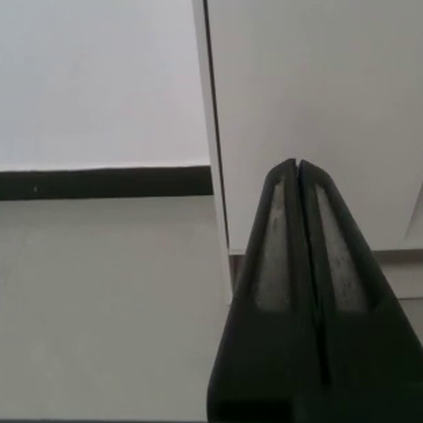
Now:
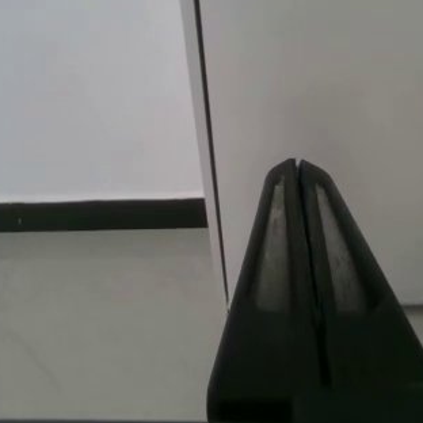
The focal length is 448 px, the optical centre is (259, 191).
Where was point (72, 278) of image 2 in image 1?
[85, 238]
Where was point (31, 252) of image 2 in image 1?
[47, 216]
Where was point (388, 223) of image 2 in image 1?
[369, 165]
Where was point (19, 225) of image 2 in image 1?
[35, 192]
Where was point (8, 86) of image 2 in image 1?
[28, 57]
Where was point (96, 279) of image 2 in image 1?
[108, 239]
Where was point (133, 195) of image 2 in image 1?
[141, 163]
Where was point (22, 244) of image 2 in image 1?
[38, 209]
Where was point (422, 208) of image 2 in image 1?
[398, 151]
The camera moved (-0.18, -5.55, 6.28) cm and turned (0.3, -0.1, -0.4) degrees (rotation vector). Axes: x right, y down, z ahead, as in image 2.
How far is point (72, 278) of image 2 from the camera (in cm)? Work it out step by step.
Same point in image 1: (85, 238)
Lens distortion: small
With the camera's turn undone = (85, 238) rotated by (-0.3, 0.1, 0.4) degrees = (85, 239)
Parallax in y = 239 − 278 = -39 px
Pixels from centre = 239 − 191 = 48 px
Depth = (focal length × move down − pixels from centre × move ahead) / parallax = (448 × (-5.55) − 48 × 6.28) / (-39) = (-2486.4 − 301.44) / (-39) = -2787.84 / (-39) = 71.5 cm
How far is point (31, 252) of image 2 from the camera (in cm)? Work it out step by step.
Same point in image 1: (47, 216)
Lens distortion: small
With the camera's turn undone = (47, 216) rotated by (-0.3, 0.1, 0.4) degrees = (48, 217)
Parallax in y = 217 − 252 = -35 px
Pixels from centre = 217 − 191 = 26 px
Depth = (focal length × move down − pixels from centre × move ahead) / parallax = (448 × (-5.55) − 26 × 6.28) / (-35) = (-2486.4 − 163.28) / (-35) = -2649.68 / (-35) = 75.7 cm
